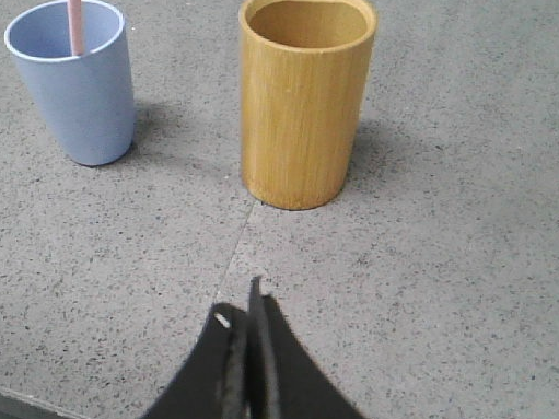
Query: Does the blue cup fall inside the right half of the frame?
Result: No.
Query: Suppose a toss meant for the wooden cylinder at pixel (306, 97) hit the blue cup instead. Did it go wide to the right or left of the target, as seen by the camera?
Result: Left.
